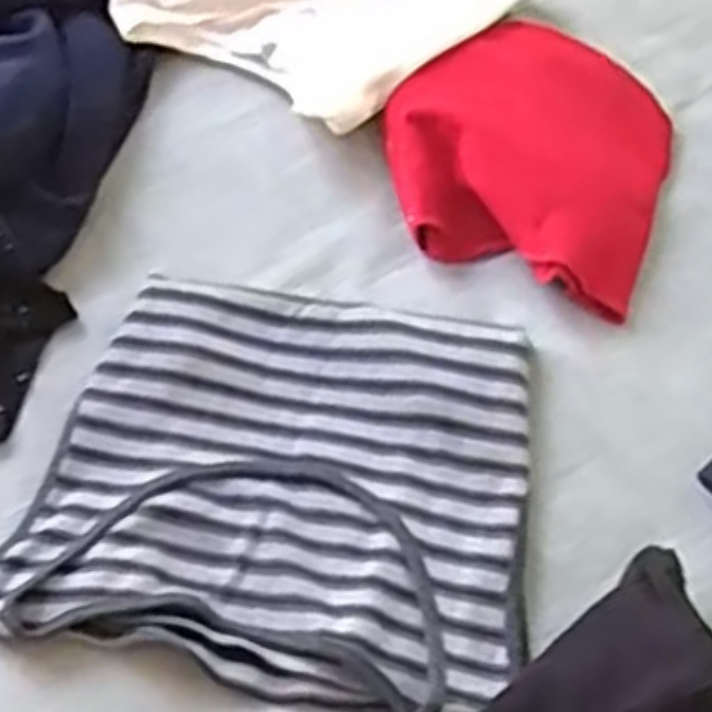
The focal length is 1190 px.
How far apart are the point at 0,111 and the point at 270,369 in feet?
0.771

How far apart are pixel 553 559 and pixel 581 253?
0.578 ft

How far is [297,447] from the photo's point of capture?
616 mm

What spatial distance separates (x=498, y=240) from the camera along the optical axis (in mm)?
695

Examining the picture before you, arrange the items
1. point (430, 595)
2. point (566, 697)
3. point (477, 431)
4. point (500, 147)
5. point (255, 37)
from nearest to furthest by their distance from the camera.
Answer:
1. point (566, 697)
2. point (430, 595)
3. point (477, 431)
4. point (500, 147)
5. point (255, 37)

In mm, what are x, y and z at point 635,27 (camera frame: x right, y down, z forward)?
(198, -233, 856)

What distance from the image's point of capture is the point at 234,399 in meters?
0.635

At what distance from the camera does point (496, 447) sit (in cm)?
60.1

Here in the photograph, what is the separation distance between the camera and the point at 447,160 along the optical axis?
692 mm

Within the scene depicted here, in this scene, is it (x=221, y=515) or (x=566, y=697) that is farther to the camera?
(x=221, y=515)

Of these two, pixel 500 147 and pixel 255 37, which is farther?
pixel 255 37

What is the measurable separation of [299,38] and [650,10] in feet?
0.848

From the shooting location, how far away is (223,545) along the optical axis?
22.59 inches

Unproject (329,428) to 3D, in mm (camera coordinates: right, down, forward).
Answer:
(-14, 38, 624)

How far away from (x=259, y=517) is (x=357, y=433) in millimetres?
72

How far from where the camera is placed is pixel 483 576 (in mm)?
556

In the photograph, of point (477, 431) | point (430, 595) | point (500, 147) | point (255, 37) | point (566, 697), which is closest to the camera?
point (566, 697)

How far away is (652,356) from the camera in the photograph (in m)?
0.648

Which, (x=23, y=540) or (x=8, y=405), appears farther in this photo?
(x=8, y=405)

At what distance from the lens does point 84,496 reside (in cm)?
59.2

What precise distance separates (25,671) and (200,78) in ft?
1.438

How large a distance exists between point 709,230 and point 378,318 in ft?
0.714

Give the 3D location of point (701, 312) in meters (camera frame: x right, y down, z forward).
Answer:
(0.194, -0.024, 0.669)
